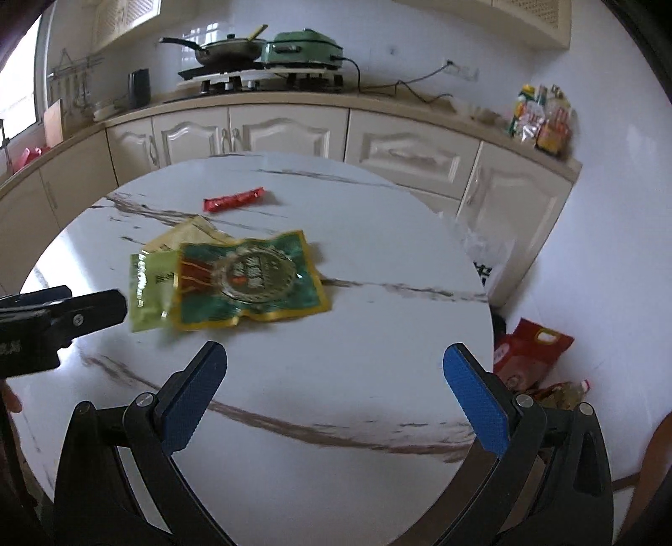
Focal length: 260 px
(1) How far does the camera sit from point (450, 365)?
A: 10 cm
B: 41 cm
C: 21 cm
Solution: A
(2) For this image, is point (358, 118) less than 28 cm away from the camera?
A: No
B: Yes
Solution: A
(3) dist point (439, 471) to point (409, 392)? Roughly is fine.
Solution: 6 cm
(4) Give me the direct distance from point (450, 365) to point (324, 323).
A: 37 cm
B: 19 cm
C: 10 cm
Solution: C
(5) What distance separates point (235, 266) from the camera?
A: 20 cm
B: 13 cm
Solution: A
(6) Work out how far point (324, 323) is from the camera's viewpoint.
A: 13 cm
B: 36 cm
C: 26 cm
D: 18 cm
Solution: D
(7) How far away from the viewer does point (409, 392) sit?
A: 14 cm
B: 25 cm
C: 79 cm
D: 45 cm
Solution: A
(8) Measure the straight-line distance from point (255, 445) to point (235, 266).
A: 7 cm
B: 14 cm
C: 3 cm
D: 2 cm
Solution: B
